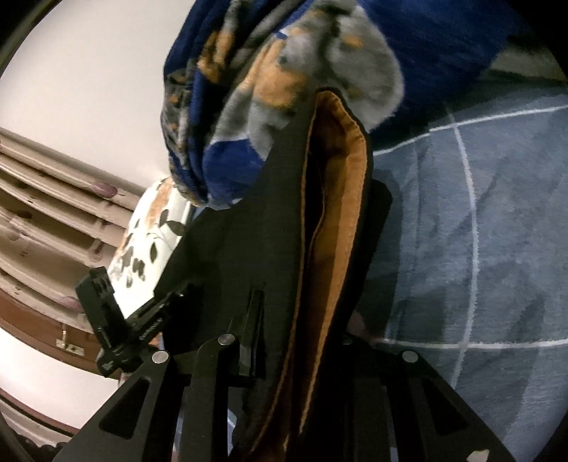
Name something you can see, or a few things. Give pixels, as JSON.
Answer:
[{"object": "pants", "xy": [248, 256]}, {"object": "wooden headboard", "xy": [42, 213]}]

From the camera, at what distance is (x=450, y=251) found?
84 mm

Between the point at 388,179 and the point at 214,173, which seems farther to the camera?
the point at 214,173

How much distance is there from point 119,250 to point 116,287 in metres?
0.15

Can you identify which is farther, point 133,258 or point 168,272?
point 133,258

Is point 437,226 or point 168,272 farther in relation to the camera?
point 168,272

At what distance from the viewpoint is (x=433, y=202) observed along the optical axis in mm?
99

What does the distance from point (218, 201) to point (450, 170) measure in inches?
11.01

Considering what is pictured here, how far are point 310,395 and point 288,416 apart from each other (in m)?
0.01

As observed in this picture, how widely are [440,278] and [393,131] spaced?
0.10 meters

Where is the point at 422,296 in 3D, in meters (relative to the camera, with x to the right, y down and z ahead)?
(0.068, 0.027, 0.088)

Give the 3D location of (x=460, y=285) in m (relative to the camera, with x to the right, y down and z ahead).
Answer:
(0.081, 0.020, 0.075)

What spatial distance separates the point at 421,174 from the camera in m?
0.11

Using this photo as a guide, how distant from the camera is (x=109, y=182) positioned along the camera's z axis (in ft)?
2.57

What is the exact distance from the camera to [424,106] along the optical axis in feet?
0.31

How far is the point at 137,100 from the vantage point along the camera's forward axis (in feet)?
1.44

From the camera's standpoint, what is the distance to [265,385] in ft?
0.22

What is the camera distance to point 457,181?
3.48 inches
